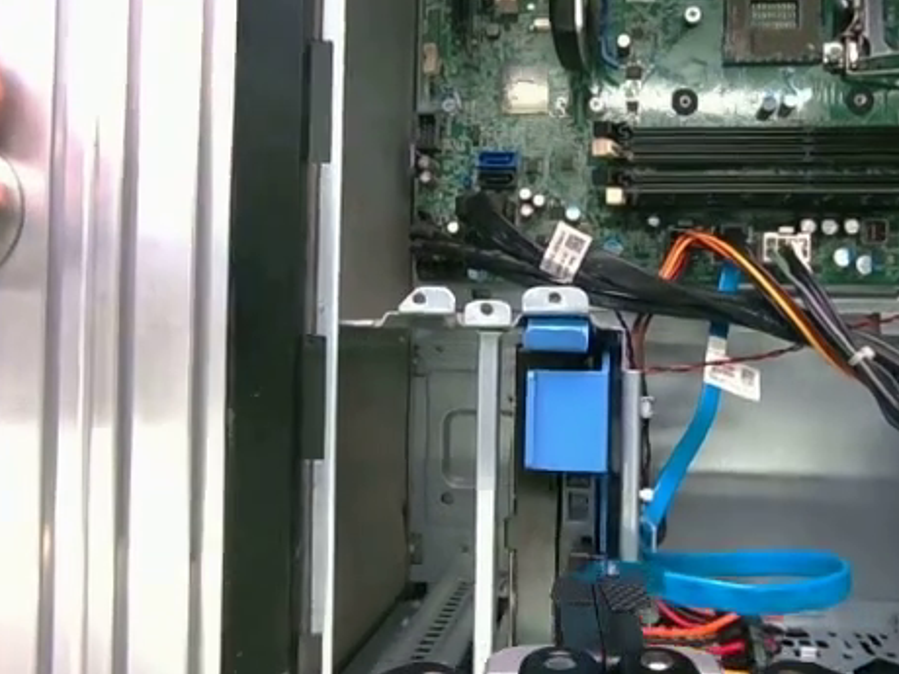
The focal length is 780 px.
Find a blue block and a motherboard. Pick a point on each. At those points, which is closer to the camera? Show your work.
Blue block: pixel (569, 401), depth ≈ 20.2 cm
Motherboard: pixel (642, 14), depth ≈ 34.4 cm
Comparison: 20.2 < 34.4
Closer: blue block
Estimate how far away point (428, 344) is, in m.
0.36
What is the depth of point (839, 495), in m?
0.35
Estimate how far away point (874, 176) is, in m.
0.32
